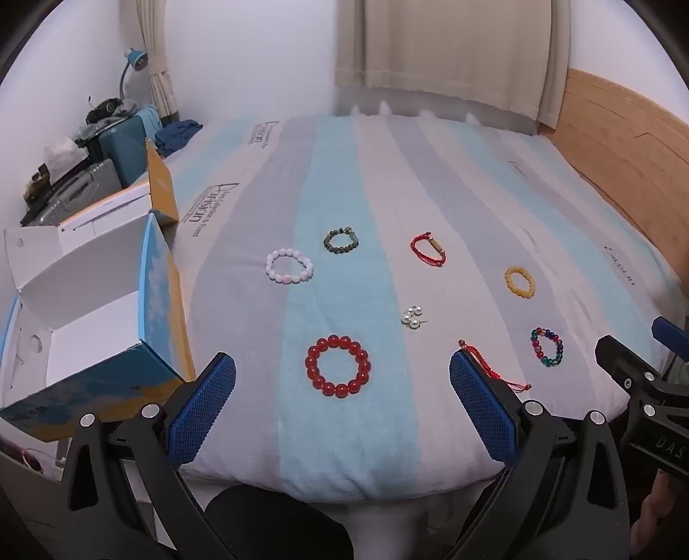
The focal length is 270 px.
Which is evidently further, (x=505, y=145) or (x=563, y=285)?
(x=505, y=145)

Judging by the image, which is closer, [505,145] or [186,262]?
[186,262]

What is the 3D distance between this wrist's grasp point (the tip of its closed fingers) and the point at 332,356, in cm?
16.7

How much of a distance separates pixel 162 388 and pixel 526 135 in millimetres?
1686

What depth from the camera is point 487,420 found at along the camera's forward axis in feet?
0.24

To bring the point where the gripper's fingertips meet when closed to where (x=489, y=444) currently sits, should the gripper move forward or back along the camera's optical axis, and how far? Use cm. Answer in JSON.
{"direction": "back", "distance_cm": 6.3}

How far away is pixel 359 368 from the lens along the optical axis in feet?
0.92

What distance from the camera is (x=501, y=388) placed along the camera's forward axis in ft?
0.25

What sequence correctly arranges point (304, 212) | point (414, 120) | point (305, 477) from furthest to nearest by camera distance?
point (414, 120), point (304, 212), point (305, 477)

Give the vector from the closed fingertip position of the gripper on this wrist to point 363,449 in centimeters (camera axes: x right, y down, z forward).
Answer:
(2.0, 12.5, 8.9)

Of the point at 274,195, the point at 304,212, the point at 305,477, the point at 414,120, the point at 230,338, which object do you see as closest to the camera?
the point at 305,477

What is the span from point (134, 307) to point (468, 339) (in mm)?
485

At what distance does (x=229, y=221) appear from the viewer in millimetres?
483

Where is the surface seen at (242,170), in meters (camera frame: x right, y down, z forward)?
(-0.298, -0.334, 0.693)

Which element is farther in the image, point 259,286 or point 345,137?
point 345,137

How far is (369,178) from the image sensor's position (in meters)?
0.62

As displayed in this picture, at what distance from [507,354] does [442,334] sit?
0.309ft

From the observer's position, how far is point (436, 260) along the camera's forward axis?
15.50 inches

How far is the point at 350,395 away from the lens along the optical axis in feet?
0.85

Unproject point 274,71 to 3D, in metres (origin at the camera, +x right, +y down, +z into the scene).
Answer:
(-0.317, -0.988, 0.912)

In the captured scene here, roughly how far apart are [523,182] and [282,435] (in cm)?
95.4

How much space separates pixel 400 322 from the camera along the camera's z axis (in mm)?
320

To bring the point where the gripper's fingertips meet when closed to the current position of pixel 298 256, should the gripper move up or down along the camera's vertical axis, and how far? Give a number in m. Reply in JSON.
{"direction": "up", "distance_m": 0.077}

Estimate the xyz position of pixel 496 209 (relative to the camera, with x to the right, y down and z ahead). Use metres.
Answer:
(0.366, -0.176, 0.539)

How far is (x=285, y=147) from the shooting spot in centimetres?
82.0

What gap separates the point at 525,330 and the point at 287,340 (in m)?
0.32

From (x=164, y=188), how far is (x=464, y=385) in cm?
52.4
